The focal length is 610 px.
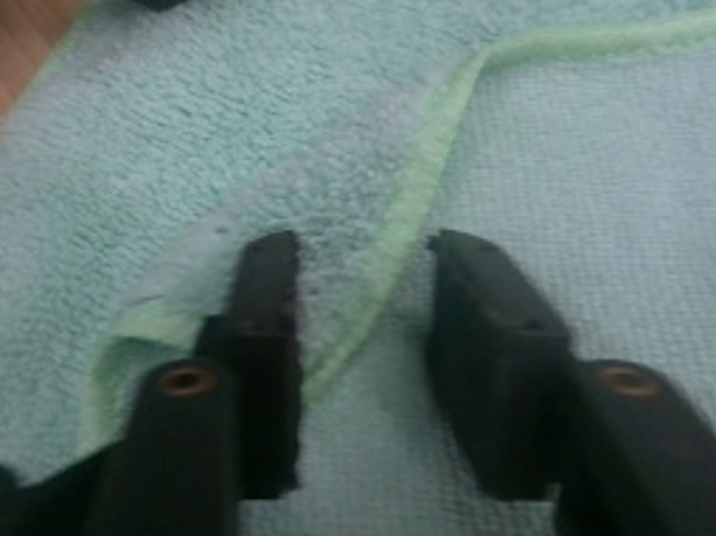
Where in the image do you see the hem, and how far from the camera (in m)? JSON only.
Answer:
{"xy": [408, 223], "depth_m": 0.101}

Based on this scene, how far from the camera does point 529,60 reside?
13.5 cm

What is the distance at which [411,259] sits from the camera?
10.0 centimetres

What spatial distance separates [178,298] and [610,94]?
0.10m

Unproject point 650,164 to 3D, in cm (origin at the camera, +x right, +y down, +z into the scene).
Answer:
(5.3, -1.9, 11.4)

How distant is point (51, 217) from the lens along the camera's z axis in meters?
0.12

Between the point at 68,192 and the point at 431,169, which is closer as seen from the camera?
the point at 431,169

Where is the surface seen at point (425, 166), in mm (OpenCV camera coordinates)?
(11, -18, 106)

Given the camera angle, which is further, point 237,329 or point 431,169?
point 431,169

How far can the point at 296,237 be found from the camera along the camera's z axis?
9.9 centimetres

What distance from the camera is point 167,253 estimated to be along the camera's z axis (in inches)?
4.15

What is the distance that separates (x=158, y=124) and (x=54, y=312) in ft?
0.15

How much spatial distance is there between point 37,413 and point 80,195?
4.6cm

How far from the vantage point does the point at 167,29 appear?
0.14m

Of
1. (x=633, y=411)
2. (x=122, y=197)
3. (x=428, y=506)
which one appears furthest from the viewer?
(x=122, y=197)

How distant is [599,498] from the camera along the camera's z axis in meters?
0.06

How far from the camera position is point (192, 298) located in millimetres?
97

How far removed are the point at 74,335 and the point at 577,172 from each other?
9.8 centimetres
